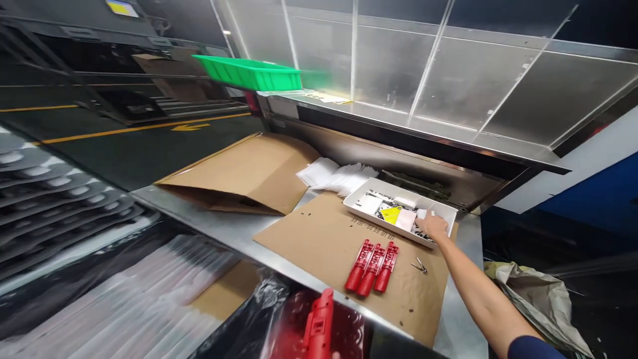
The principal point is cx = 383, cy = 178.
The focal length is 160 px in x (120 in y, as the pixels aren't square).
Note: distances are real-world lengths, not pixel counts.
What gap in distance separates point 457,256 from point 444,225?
147 mm

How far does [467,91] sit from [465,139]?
16.0cm

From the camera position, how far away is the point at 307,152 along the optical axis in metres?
0.765

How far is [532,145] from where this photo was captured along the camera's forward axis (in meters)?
0.450

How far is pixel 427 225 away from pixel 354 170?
43.7 cm

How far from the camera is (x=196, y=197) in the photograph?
0.546 meters

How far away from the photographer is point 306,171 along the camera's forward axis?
2.330 feet

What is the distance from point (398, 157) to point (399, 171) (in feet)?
0.283

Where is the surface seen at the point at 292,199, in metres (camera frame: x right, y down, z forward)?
(-0.336, 0.102, 0.597)

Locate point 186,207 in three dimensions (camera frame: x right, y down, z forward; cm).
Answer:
(-64.7, 12.6, 53.1)

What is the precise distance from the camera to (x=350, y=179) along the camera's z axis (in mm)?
679

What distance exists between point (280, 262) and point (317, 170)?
0.459 metres

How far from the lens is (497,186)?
0.620m

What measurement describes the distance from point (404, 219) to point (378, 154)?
1.254 feet

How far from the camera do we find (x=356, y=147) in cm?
74.4

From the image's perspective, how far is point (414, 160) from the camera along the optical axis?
27.24 inches

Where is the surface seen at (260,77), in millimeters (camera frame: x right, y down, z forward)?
(-345, -371, 452)

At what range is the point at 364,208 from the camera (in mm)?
621
